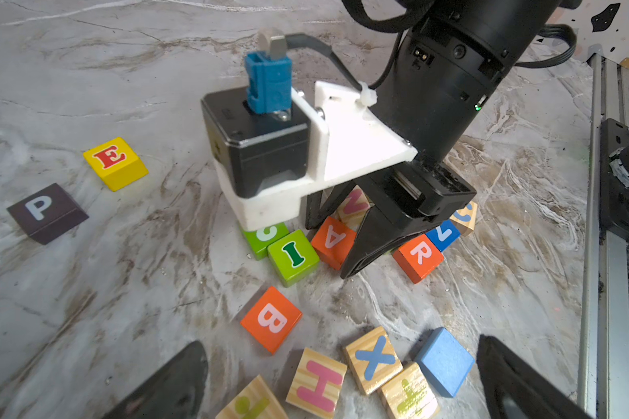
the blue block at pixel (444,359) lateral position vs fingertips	2.7 inches to the right.
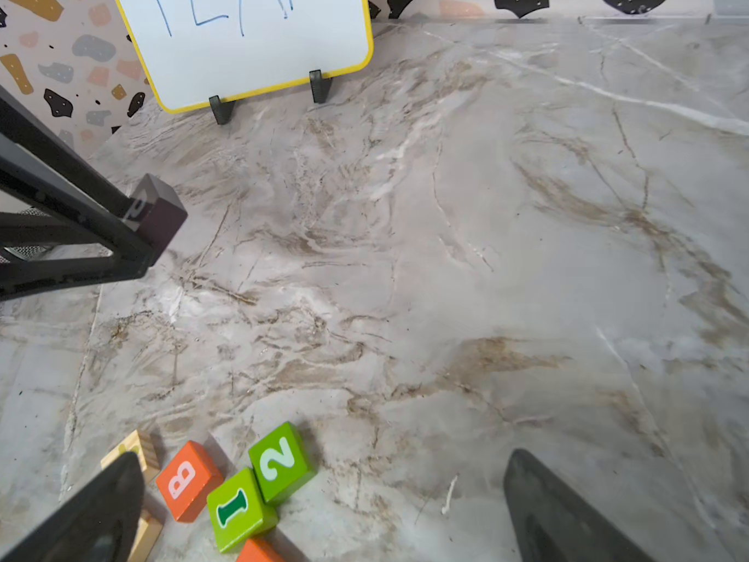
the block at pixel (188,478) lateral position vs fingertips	3.3 inches to the left.
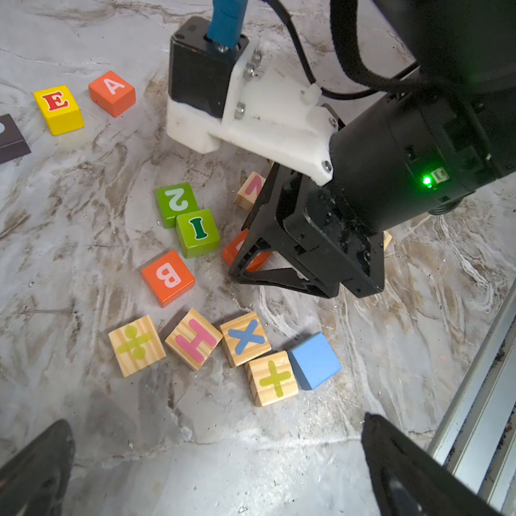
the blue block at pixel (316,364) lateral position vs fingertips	2.8 inches to the right.
